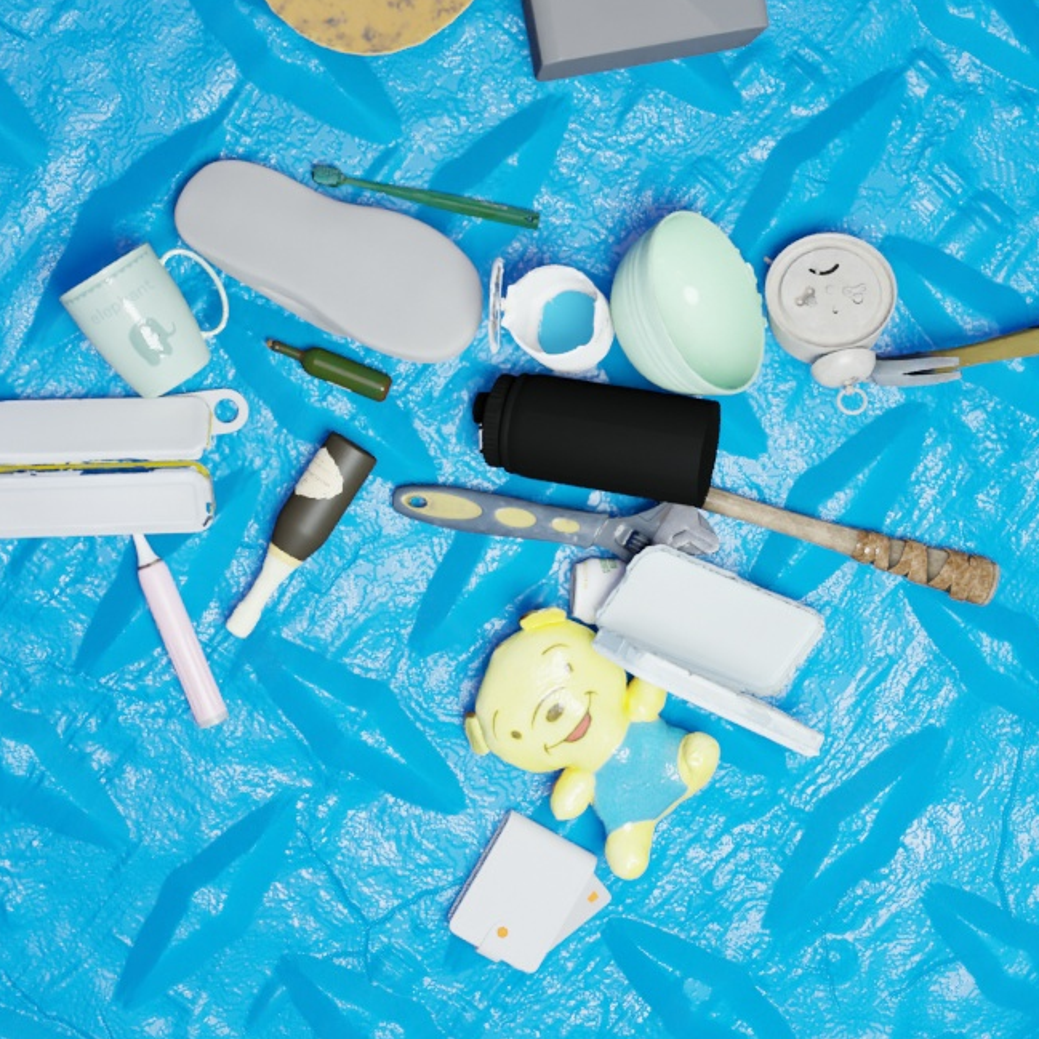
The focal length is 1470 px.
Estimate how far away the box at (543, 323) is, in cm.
114.8
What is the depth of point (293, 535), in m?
1.183
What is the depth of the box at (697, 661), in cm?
118.9
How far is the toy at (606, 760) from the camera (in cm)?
122.4
